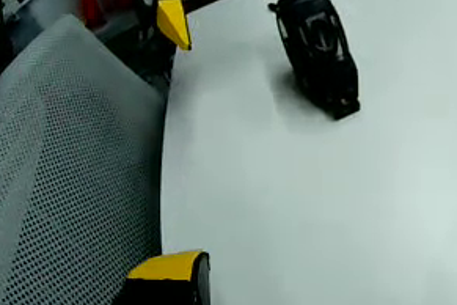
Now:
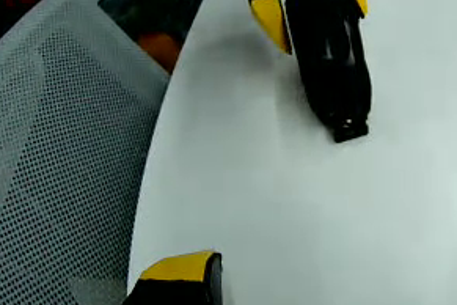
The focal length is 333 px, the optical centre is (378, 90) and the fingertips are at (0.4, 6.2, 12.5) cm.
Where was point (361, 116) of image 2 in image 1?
[353, 95]
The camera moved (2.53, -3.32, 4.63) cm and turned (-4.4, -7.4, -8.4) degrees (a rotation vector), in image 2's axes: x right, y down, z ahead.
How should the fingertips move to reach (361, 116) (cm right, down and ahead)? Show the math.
Match in image 1: (353, 95)
Lens distortion: small
With the camera's turn undone = (353, 95) rotated by (4.4, 7.4, 8.4) degrees = (397, 69)
Parallax in y = 69 - 116 = -47 px
Pixels from centre = 69 - 90 = -21 px
Depth = (focal length * move down - pixels from centre * move ahead) / parallax = (333 * (-3.32) - (-21) * 4.63) / (-47) = (-1105.56 - (-97.23)) / (-47) = -1008.33 / (-47) = 21.5 cm
Right of the camera = (x - centre x) * depth / focal length = (361 - 378) * 21.5 / 333 = -1.1 cm
Down from the camera = (y - centre y) * depth / focal length = (116 - 90) * 21.5 / 333 = 1.7 cm
From the fingertips = (right, down, depth) - fingertips = (-1.1, 1.7, 21.5) - (0.4, 6.2, 12.5) = (-1.5, -4.5, 9.0) cm
If I closed now, would that point be between the fingertips? no
